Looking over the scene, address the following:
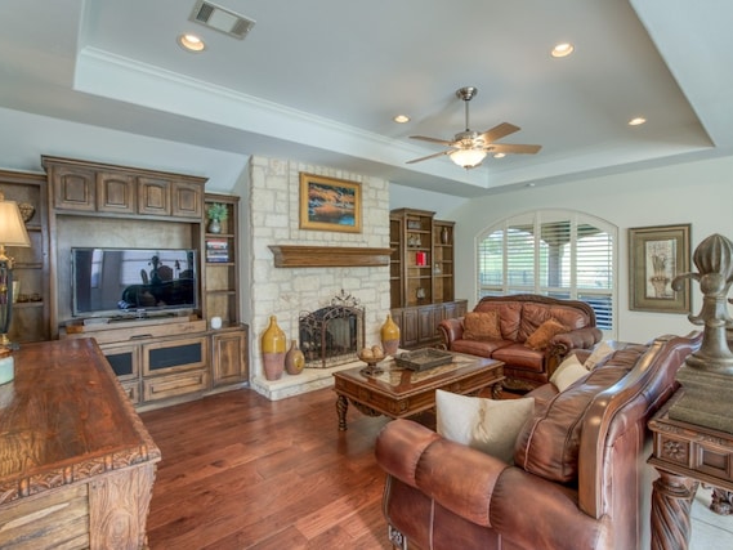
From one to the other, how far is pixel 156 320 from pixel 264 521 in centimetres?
266

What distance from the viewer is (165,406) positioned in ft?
13.1

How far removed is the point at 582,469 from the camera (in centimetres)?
110

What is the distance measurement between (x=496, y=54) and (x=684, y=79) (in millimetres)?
1319

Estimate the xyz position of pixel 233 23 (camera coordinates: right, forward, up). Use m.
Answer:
(-0.86, 2.50, 1.64)

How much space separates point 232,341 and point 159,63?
2793mm

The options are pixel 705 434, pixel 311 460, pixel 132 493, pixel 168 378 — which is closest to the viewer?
pixel 132 493

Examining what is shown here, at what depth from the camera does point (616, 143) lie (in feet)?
15.4

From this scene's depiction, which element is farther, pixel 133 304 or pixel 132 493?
pixel 133 304

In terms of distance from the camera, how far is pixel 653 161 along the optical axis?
15.4 feet

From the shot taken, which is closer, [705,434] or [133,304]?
[705,434]

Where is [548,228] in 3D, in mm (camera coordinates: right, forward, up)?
(3011, 6122, 767)

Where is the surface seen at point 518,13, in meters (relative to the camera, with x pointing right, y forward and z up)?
(0.95, 2.32, 1.63)

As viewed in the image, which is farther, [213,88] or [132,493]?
[213,88]

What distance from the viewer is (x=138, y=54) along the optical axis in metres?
2.89

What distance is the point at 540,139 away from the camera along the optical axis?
181 inches

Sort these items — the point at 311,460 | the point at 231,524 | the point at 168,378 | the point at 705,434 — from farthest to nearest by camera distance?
the point at 168,378
the point at 311,460
the point at 231,524
the point at 705,434

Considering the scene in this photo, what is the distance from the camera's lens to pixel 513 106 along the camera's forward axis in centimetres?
368

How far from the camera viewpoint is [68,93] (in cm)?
292

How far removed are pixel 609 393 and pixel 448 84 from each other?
291cm

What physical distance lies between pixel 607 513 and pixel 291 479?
2043 mm

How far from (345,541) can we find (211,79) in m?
3.53

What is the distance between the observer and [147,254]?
407 cm
